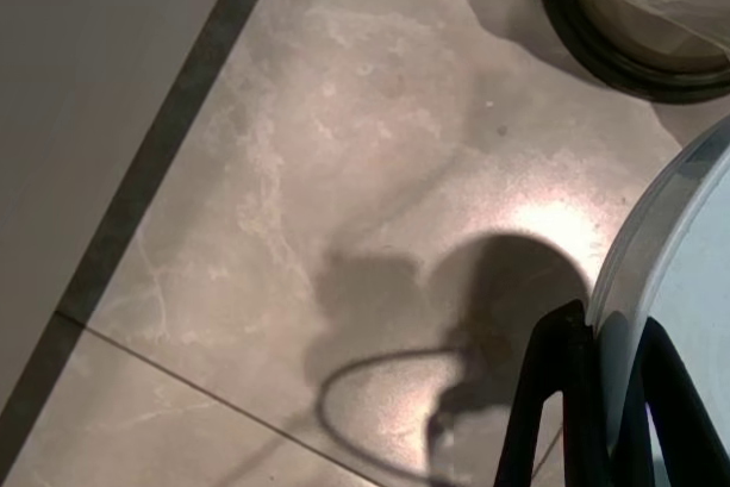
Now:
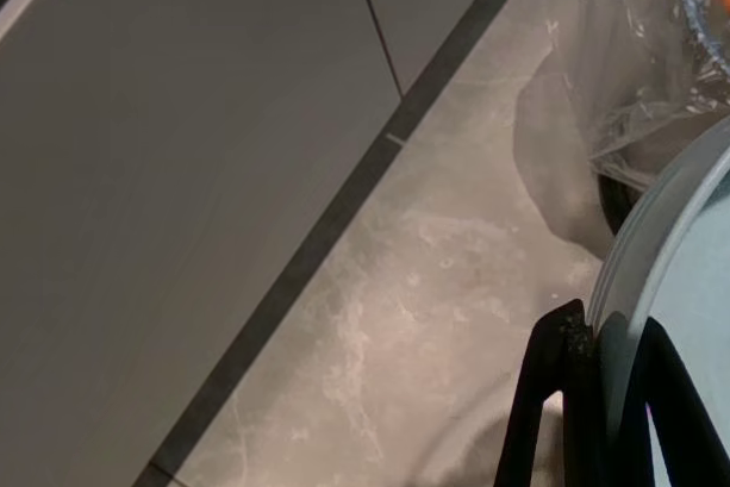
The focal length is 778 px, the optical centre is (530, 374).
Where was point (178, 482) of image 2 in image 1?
[91, 331]
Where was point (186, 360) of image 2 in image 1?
[69, 209]
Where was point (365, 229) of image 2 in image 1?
[264, 29]
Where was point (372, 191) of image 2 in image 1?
out of view
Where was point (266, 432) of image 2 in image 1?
[181, 272]
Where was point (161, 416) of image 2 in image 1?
[53, 272]
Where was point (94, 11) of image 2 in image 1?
out of view
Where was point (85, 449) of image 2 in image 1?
out of view
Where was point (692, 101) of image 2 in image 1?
out of view
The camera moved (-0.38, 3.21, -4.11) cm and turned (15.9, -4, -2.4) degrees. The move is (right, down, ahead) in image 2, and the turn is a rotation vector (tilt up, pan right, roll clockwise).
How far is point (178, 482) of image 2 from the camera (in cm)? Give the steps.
In image 1: (91, 331)
Lens distortion: small
Without the rotation = (91, 331) rotated by (-15.9, 4, 2.4) degrees = (150, 530)
Disparity in y = 530 - 482 = 48 px
Pixels from centre = 530 - 374 = 156 px
Depth = (focal length × move down - pixels from centre × move ahead) / disparity = (778 × 3.21 - 156 × (-4.11)) / 48 = (2497.38 - (-641.16)) / 48 = 3138.54 / 48 = 65.4 cm
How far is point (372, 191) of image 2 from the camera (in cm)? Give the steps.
In image 1: out of view, so can't triangulate
Depth by eye ≈ 70.2 cm
